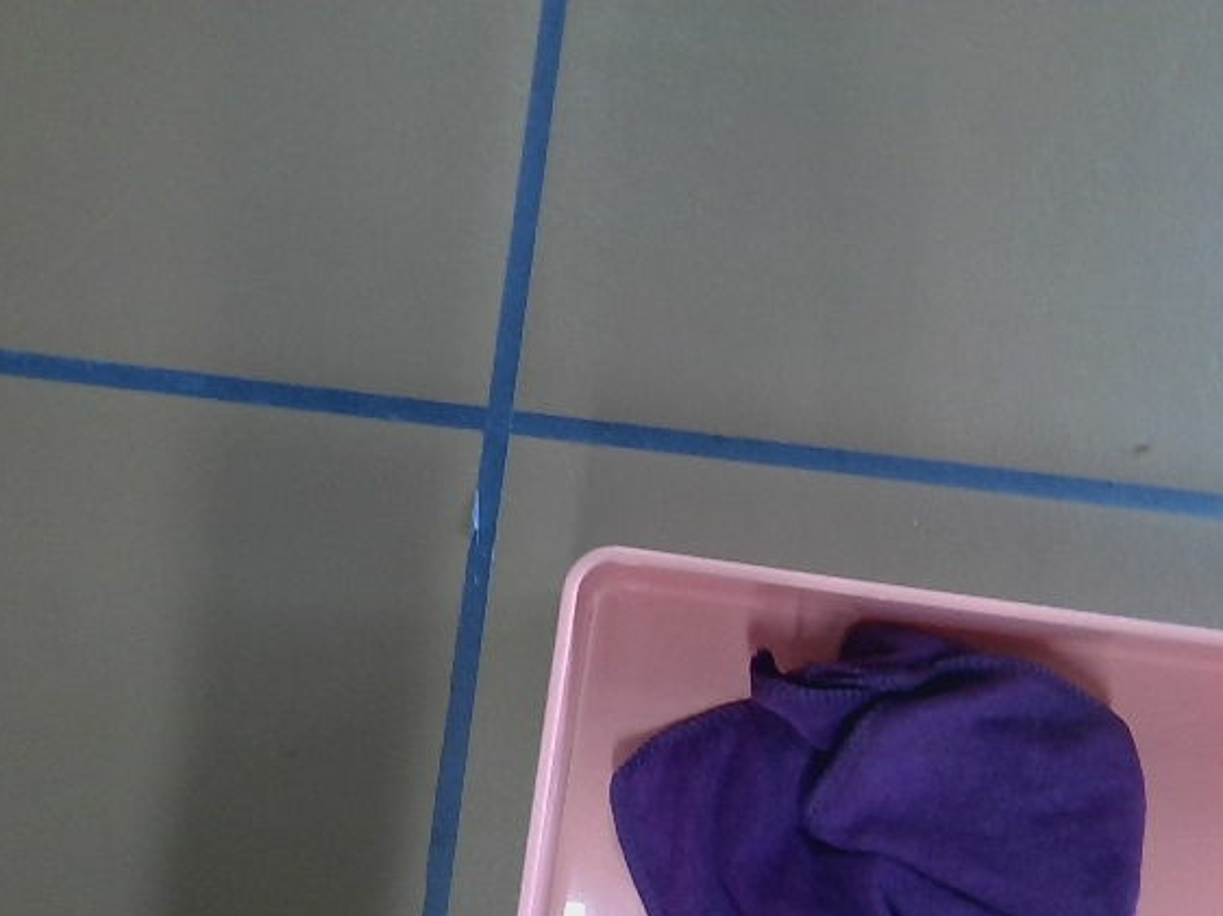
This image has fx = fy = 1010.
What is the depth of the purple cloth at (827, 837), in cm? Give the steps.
Physical size ~ 18.7 cm
Edges: (636, 883), (1138, 765)
Apparent size = sqrt((1138 - 636)**2 + (883 - 765)**2) = 516 px
Distance = focal length * physical size / apparent size = 1010 * 18.7 / 516 = 36.6 cm
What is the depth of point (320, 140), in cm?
40.5
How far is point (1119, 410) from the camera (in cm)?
40.9
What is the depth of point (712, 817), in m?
0.38
